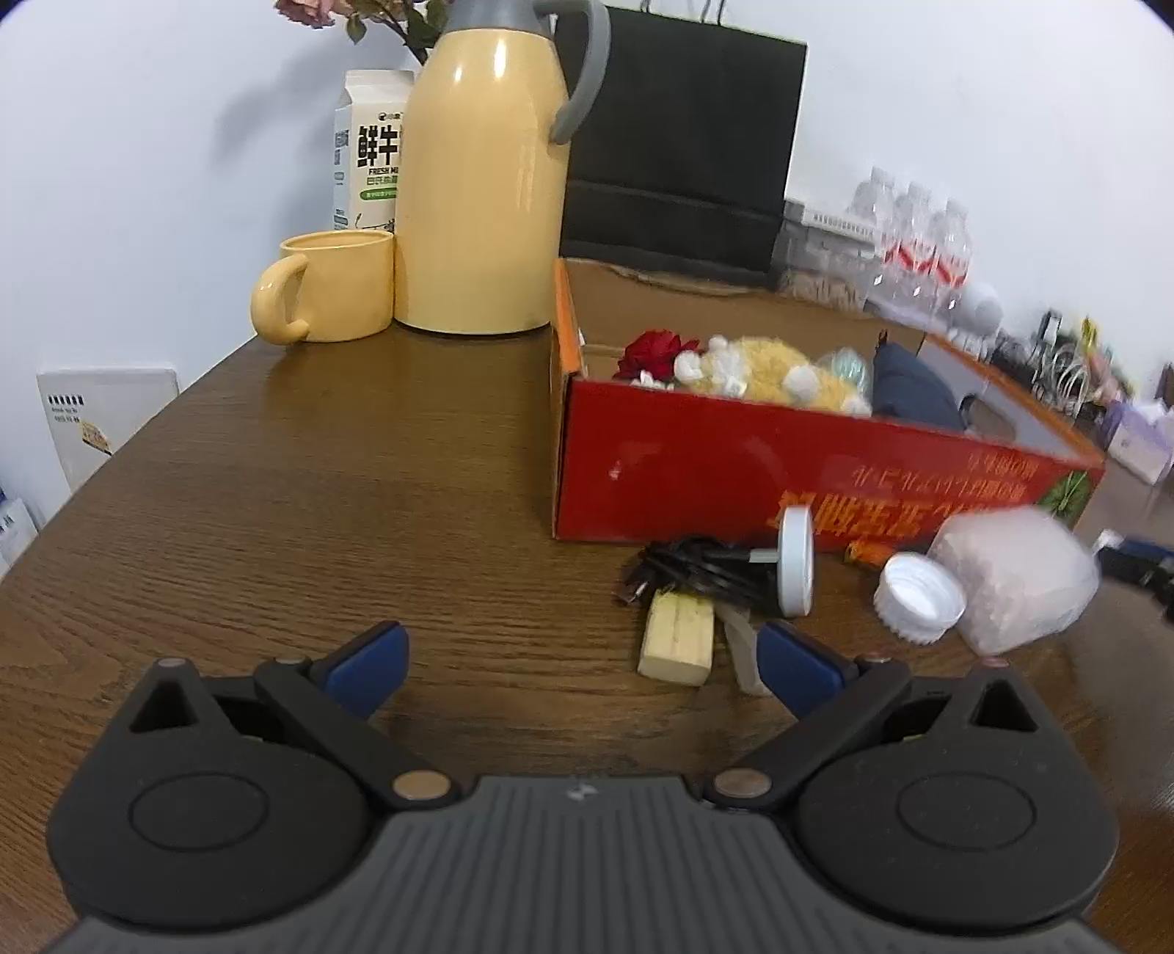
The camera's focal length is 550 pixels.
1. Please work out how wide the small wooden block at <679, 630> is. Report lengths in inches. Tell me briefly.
Maybe 0.9 inches.
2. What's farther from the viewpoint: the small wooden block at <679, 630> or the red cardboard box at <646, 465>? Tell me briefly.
The red cardboard box is further.
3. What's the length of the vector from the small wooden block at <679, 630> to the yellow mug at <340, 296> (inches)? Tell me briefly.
That's roughly 13.4 inches.
